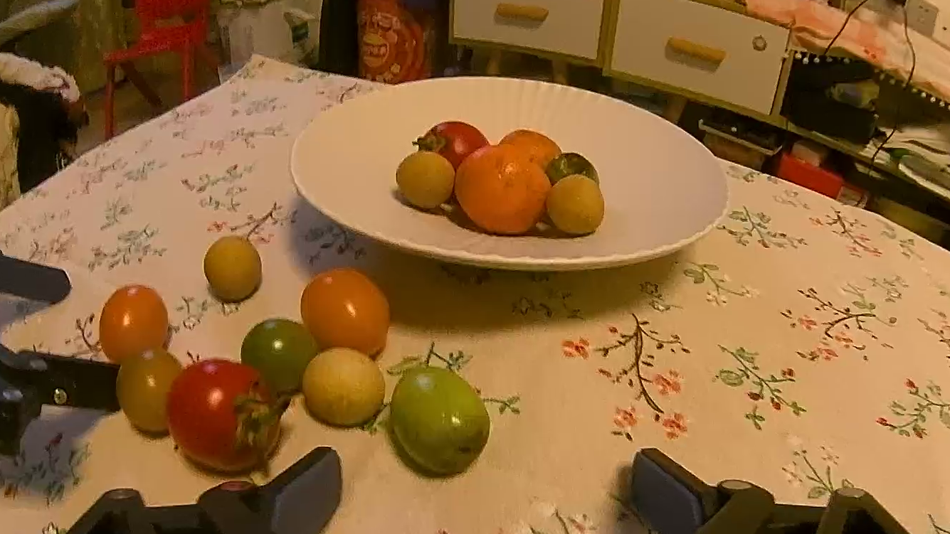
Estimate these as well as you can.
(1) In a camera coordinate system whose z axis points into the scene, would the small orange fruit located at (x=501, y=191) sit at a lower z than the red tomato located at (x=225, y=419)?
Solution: no
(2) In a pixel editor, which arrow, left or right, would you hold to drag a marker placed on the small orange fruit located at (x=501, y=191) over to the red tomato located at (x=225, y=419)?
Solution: left
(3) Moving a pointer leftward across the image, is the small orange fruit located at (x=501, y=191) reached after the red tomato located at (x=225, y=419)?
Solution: no
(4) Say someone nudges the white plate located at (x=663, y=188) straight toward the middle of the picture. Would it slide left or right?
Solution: left
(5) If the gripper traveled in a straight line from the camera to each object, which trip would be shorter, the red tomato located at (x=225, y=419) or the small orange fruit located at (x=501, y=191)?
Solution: the red tomato
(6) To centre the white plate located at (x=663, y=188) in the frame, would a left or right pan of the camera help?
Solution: right
